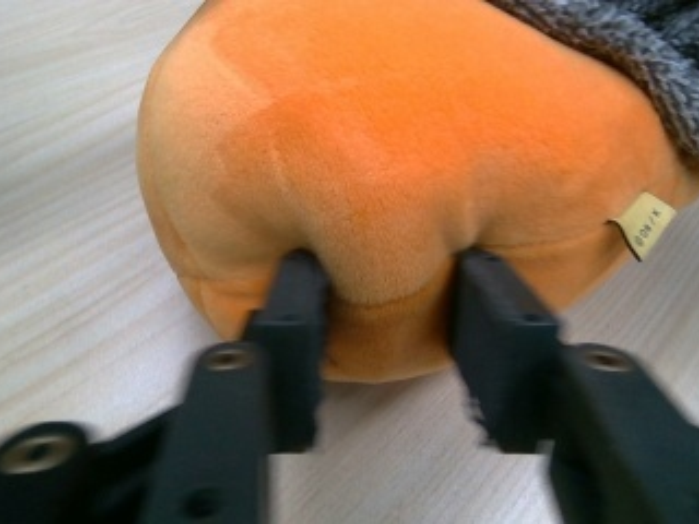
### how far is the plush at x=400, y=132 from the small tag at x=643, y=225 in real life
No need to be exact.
0.06 m

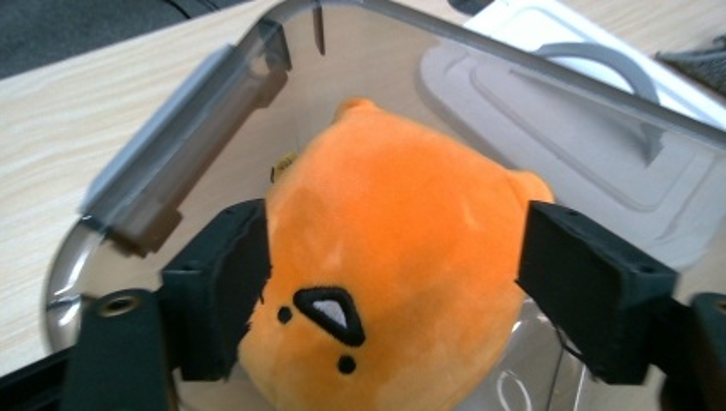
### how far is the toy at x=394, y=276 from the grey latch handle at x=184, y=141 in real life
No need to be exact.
0.09 m

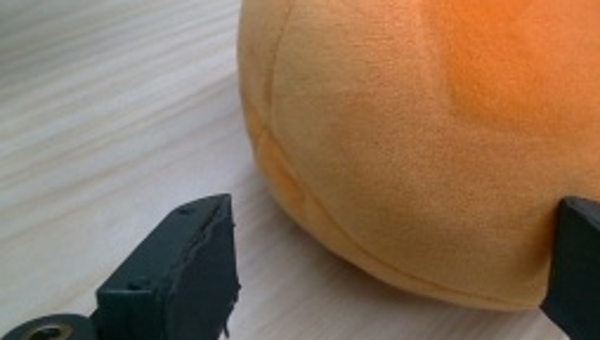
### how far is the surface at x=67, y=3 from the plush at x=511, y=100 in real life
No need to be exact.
0.19 m

